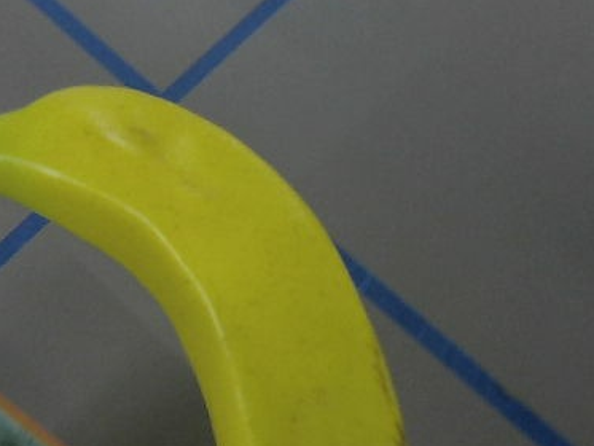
the point at (505, 222) camera range (inches) = 13.4
measured distance the point at (109, 83) to the point at (66, 258) (inches) = 3.6
range to the point at (129, 413) (inches) = 12.8
range to the point at (451, 171) (inches) = 13.7
